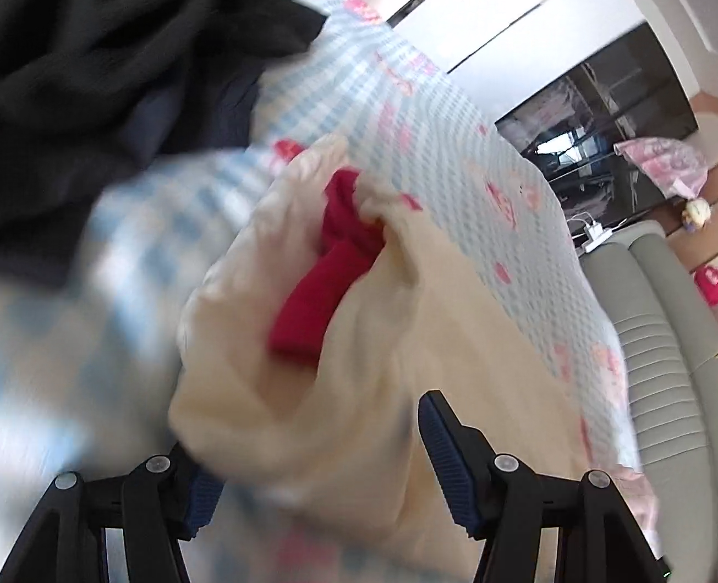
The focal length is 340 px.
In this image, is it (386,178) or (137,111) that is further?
(386,178)

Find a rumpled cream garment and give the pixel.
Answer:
(338, 384)

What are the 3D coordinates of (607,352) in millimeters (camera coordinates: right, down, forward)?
(656, 148, 701)

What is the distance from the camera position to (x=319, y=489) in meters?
0.092

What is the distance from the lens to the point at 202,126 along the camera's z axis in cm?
15.8

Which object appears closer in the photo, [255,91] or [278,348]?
[278,348]

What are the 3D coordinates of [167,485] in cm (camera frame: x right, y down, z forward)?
(-4.5, 4.6, 6.1)

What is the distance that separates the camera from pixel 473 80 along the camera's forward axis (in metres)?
1.594

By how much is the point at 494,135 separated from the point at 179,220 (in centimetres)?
104.8

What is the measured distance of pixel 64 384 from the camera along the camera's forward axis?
6.4 centimetres

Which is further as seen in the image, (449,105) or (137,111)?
(449,105)

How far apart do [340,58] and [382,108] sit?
0.117 m

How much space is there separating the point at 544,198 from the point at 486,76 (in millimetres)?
1100

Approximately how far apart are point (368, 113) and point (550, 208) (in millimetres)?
852

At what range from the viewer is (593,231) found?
1.267 meters

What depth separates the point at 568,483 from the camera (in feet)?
0.222

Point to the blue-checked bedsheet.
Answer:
(7, 329)

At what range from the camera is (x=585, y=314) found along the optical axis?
73.9cm

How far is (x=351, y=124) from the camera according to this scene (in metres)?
0.341
